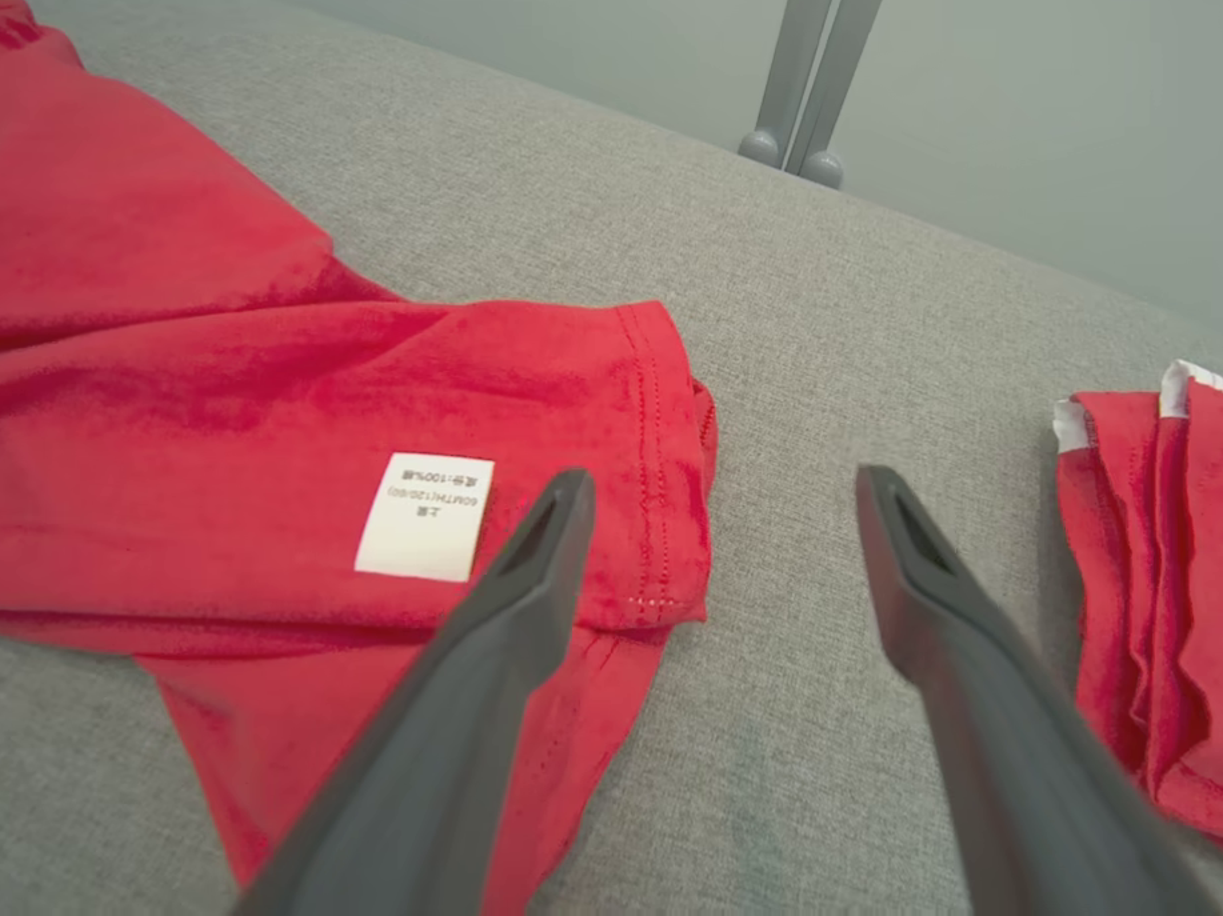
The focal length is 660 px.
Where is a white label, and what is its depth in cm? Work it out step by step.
Location: (430, 500)
Endpoints: (411, 575), (436, 456)
Apparent size = sqrt((436 - 411)**2 + (575 - 456)**2) = 122 px
True size ~ 3.0 cm
Depth = focal length * true size / apparent size = 660 * 3.0 / 122 = 16.2 cm
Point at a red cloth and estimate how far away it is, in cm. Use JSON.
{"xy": [146, 387], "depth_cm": 17.1}
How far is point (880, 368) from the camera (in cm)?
27.9
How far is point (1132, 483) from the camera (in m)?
0.218
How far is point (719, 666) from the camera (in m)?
0.191
